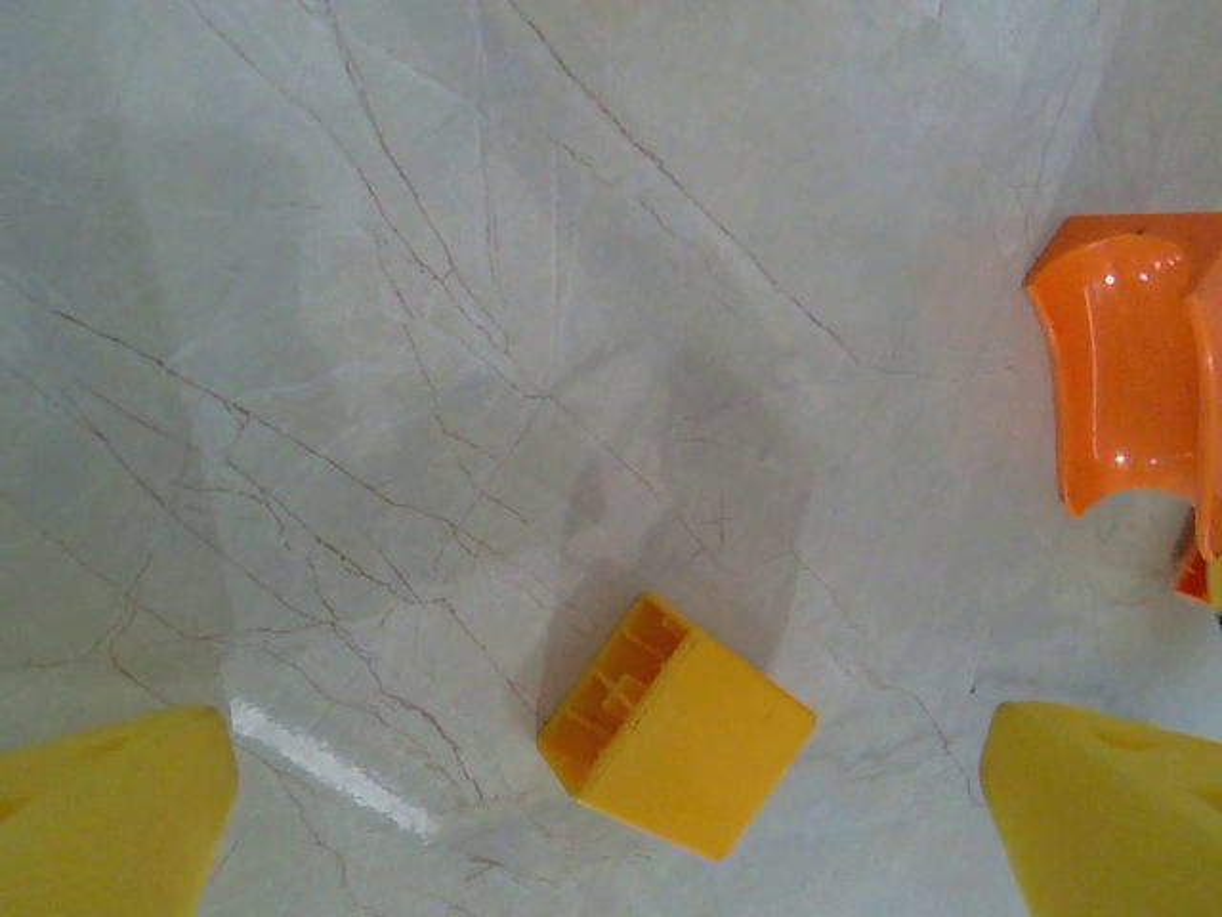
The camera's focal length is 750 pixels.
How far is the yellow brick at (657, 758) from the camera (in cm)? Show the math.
Actual size ≈ 3.1 cm
Opposite edges: (617, 816), (733, 653)
Size in pixels = √((733 − 617)² + (816 − 653)²) = 200 px
Distance from the camera = focal length × actual size / size in pixels = 750 × 3.1 / 200 = 11.6 cm
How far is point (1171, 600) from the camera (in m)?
0.22
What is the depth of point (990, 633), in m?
0.18
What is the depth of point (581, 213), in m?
0.10
